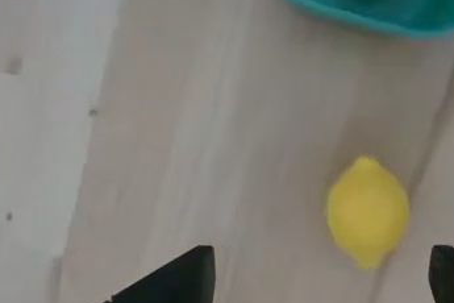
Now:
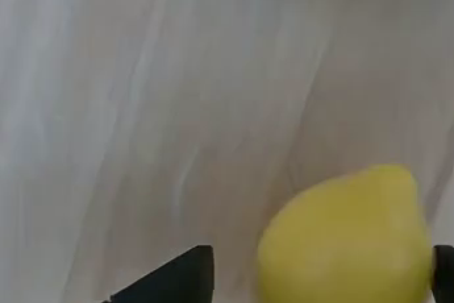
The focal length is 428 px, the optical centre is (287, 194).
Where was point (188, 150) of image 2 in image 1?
[291, 152]
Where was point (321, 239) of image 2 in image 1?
[349, 190]
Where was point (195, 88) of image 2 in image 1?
[294, 123]
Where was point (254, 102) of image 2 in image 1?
[322, 128]
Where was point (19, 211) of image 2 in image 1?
[217, 180]
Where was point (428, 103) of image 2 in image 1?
[413, 124]
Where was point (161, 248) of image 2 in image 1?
[278, 198]
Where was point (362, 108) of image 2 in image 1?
[376, 129]
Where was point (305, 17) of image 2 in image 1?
[346, 86]
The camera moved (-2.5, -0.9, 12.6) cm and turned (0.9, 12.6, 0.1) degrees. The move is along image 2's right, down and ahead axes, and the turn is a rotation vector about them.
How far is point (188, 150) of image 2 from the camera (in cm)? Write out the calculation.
Same point in image 1: (291, 152)
Lens distortion: small
Without the rotation = (291, 152) rotated by (-0.9, -12.6, -0.1) degrees = (196, 158)
Disparity in x = 196 - 188 = 8 px, too small to triangulate
Depth by eye ≈ 11.6 cm
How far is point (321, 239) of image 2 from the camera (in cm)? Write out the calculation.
Same point in image 1: (349, 190)
Lens distortion: small
Without the rotation = (349, 190) rotated by (-0.9, -12.6, -0.1) degrees = (254, 197)
Disparity in x = 254 - 321 = -67 px
Pixels from centre = 254 - 287 = -33 px
Depth = (focal length * move right - pixels from centre * move ahead) / disparity = (428 * (-2.5) - (-33) * 12.6) / (-67) = (-1070 - (-415.8)) / (-67) = -654.2 / (-67) = 9.8 cm
